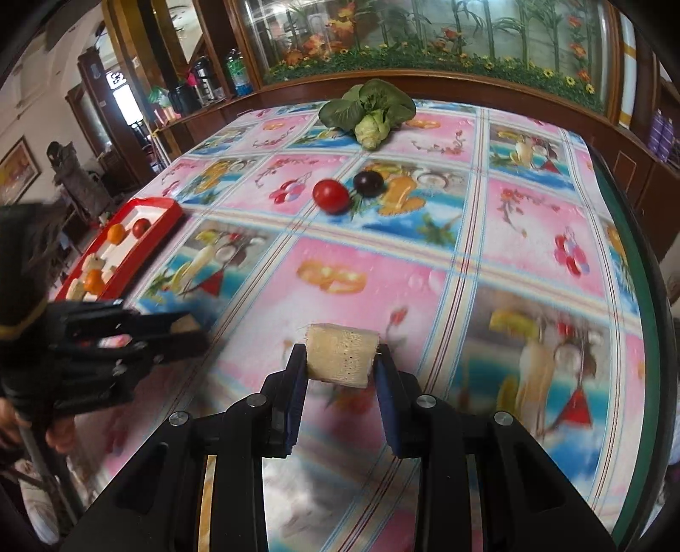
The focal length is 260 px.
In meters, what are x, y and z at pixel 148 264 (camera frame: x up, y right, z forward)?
(0.023, -0.228, 0.254)

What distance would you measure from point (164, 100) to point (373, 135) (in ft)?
6.415

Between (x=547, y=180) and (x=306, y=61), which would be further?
(x=306, y=61)

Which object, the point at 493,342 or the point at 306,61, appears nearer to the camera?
the point at 493,342

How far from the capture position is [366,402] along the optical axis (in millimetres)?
132

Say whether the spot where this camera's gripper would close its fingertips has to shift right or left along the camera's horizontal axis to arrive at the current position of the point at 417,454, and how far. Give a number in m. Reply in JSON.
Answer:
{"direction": "right", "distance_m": 0.023}

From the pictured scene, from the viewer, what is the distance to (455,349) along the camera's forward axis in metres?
0.138

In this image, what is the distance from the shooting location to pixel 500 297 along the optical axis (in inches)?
5.92

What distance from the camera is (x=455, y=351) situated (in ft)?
0.452

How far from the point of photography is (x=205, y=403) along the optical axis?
144 mm

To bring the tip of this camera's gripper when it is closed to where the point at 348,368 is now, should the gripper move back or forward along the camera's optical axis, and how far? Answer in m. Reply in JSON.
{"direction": "back", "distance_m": 0.027}

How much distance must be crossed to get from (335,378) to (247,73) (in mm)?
1600

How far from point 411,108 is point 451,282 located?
24.9 cm

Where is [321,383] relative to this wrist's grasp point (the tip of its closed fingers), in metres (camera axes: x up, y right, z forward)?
(-0.021, -0.010, 0.013)

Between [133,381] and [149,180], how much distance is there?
407.4 centimetres

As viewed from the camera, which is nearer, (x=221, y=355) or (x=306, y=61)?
(x=221, y=355)

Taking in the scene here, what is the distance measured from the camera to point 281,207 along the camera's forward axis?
0.254 metres

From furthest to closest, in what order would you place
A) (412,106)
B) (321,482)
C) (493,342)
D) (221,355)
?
(412,106) → (221,355) → (493,342) → (321,482)

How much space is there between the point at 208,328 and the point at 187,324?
0.028 metres

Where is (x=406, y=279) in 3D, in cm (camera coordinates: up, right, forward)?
(0.3, 4.7, 17.4)

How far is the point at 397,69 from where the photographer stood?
826 mm

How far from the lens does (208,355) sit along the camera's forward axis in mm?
167

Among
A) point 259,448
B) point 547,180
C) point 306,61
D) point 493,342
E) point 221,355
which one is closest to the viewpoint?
point 259,448

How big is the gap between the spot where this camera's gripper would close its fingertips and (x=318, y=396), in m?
0.031

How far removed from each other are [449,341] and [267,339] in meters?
0.115

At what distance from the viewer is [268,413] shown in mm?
74

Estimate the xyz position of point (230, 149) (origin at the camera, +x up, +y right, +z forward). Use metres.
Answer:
(0.256, -0.205, 0.423)
